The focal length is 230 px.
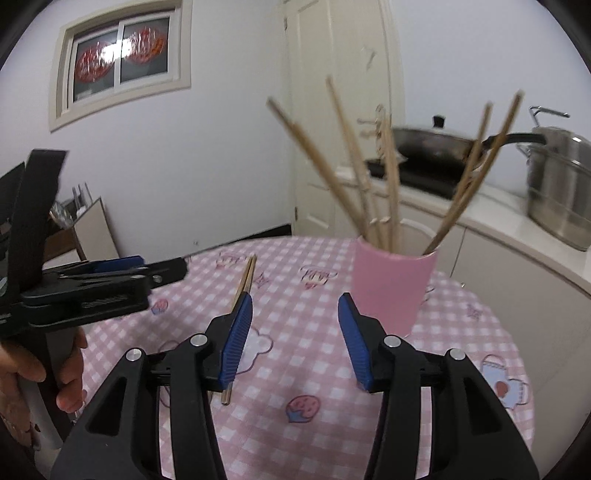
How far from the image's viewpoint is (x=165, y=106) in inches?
42.76

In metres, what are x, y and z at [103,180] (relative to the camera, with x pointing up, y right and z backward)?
(0.384, -1.195, -1.028)

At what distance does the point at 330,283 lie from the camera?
0.308 m

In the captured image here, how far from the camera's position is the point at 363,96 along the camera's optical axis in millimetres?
929

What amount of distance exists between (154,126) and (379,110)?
4.218 feet

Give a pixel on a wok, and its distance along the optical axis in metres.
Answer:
(432, 142), 0.441 metres

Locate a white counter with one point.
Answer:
(499, 222)

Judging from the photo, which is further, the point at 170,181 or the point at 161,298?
the point at 170,181

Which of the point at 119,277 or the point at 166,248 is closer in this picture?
the point at 119,277

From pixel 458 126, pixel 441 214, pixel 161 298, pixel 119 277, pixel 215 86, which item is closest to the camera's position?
pixel 119 277

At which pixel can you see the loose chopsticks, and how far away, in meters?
[248,275], 0.332 meters

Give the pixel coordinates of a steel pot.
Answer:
(558,185)

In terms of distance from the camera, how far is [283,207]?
1.845 m

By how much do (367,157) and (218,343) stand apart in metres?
1.158

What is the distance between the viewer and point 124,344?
0.204m

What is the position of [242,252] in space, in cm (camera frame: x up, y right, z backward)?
(-2.0, -9.0, -39.4)

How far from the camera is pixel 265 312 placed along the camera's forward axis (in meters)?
0.265

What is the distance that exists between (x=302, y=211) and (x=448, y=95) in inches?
51.32

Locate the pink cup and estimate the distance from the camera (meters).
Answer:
[392, 284], 0.175 meters

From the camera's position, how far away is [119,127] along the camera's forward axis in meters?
0.968

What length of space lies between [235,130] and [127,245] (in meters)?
1.084

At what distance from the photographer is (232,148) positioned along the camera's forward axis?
1.442 meters
